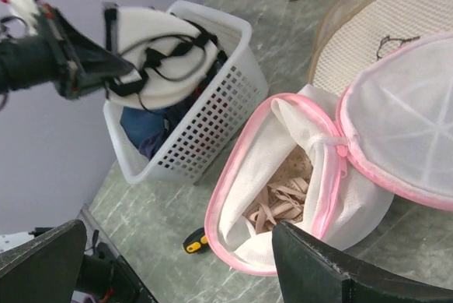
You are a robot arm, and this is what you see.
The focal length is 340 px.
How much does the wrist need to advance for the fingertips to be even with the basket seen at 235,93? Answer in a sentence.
The remaining forward travel before the fingers are even with the basket seen at 235,93 is 303 mm.
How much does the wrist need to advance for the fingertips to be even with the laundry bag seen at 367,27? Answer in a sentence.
The remaining forward travel before the fingers are even with the laundry bag seen at 367,27 is 282 mm.
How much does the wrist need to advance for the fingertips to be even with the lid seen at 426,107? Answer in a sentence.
The remaining forward travel before the fingers are even with the lid seen at 426,107 is 157 mm.
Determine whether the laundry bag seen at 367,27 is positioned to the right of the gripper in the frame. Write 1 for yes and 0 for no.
1
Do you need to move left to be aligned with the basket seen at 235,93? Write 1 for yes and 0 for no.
0
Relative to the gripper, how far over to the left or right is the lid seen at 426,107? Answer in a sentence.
Seen from the wrist camera, the lid seen at 426,107 is offset from the fingertips by 209 mm right.
